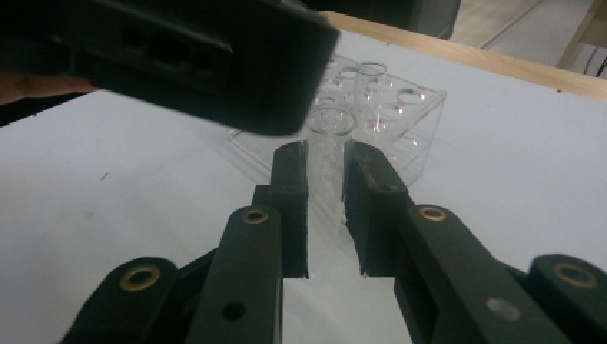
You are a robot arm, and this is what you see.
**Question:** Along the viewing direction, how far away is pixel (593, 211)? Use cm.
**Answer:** 21.4 centimetres

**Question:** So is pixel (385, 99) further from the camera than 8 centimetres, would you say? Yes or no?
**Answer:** yes

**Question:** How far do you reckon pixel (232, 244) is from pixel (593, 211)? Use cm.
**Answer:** 26.3 centimetres

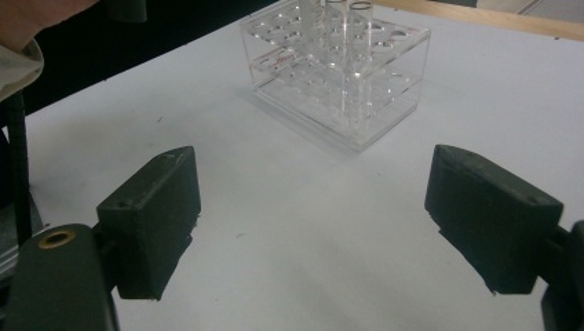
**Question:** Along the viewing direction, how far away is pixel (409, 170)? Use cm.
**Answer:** 22.9 centimetres

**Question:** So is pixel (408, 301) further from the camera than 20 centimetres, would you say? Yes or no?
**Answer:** no

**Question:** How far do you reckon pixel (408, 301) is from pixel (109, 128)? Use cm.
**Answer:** 32.4 centimetres

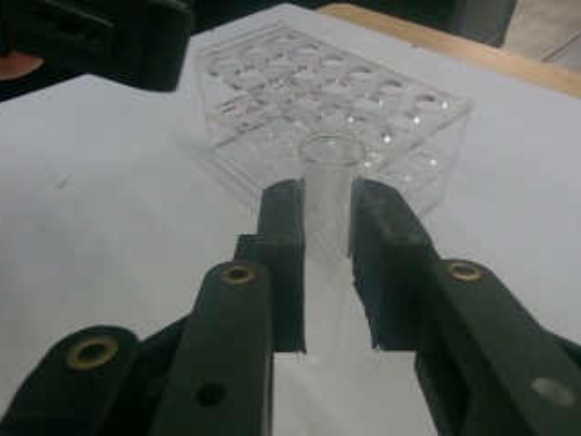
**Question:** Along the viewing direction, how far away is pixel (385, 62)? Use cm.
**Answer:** 39.8 centimetres

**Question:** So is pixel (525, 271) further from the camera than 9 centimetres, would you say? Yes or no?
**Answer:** yes

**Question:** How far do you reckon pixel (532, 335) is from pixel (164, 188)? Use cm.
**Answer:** 25.2 centimetres

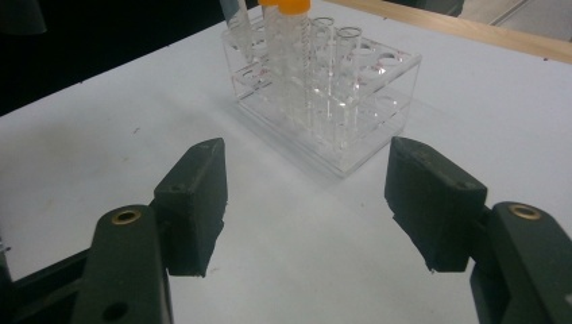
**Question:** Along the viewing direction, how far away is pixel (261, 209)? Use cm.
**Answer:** 22.1 centimetres

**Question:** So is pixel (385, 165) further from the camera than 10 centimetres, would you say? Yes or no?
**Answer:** yes

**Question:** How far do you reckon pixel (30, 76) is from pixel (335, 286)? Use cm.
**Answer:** 53.9 centimetres

